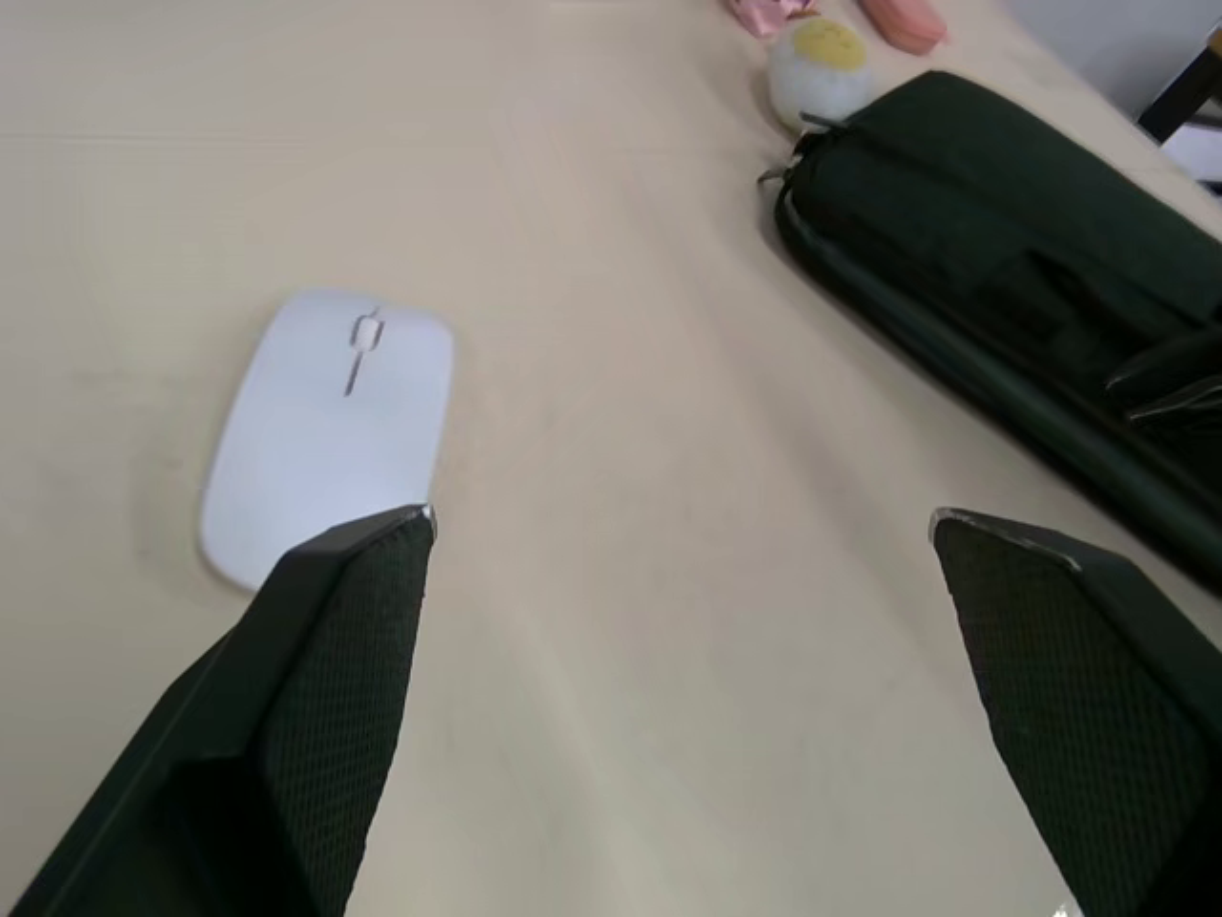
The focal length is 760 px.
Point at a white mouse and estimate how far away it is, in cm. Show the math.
Position in the image: (337, 419)
Opposite edges: (228, 421), (430, 476)
Span in pixels = √((430 − 228)² + (476 − 421)²) = 209 px
Real span ≈ 5.7 cm
Depth = focal length × real span / span in pixels = 760 × 5.7 / 209 = 20.7 cm
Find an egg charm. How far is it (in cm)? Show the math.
Position in the image: (821, 77)
Opposite edges: (770, 82), (865, 59)
Span in pixels = √((865 − 770)² + (82 − 59)²) = 98 px
Real span ≈ 5.9 cm
Depth = focal length × real span / span in pixels = 760 × 5.9 / 98 = 45.8 cm
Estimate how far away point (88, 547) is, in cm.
18.5
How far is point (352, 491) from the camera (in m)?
0.207
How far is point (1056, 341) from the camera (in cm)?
33.1
